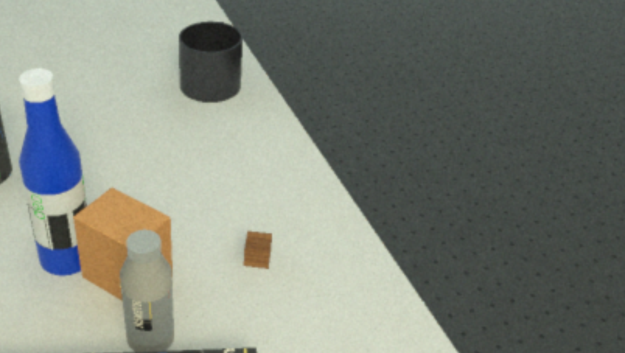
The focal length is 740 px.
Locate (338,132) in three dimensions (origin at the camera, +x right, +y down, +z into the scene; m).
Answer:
(0.069, -0.125, 2.183)

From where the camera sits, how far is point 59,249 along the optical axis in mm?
744

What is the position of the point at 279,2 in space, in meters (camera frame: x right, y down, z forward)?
(-0.128, -0.646, 2.795)

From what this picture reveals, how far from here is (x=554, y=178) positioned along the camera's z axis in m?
2.107

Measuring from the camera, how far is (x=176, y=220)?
855mm

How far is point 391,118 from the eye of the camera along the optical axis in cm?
226.0

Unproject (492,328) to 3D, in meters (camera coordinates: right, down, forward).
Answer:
(0.378, 0.328, 1.672)

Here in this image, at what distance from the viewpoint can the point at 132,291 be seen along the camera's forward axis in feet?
2.124

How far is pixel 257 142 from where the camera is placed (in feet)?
3.236

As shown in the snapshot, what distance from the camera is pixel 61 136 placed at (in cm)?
68.2

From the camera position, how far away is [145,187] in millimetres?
895

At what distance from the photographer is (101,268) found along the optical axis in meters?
0.738
